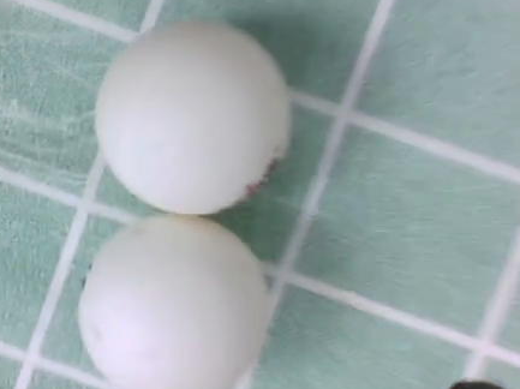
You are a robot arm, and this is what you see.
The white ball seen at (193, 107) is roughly 4 cm across.
